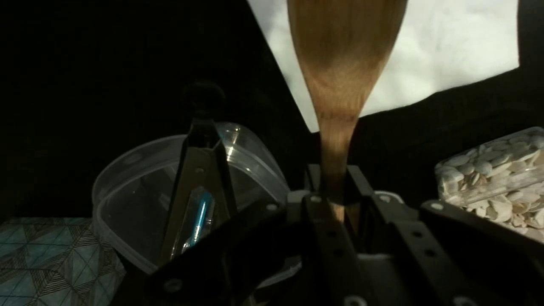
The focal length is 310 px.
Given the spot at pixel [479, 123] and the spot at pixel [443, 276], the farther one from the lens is the spot at pixel [479, 123].
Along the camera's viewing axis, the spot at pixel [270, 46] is 0.234 m out.
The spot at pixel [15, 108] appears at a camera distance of 0.284 m.
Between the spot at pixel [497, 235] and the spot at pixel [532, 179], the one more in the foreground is the spot at pixel [497, 235].
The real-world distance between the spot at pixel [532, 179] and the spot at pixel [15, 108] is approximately 0.453 m.
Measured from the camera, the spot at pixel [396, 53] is 0.231 m away.
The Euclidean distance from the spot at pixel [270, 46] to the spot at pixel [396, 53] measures 0.093 m.
